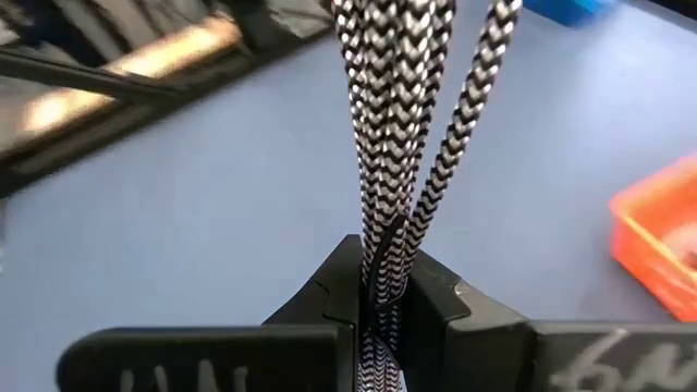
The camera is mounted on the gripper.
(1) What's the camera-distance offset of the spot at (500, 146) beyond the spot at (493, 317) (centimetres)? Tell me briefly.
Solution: The spot at (500, 146) sits 24.0 cm further back.
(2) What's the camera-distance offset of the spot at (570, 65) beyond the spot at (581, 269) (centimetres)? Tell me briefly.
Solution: The spot at (570, 65) sits 10.0 cm further back.
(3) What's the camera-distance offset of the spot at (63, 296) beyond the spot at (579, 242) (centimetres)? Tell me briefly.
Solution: The spot at (63, 296) sits 7.5 cm further back.
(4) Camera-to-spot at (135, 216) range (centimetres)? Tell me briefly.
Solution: 35.1 cm from the camera.
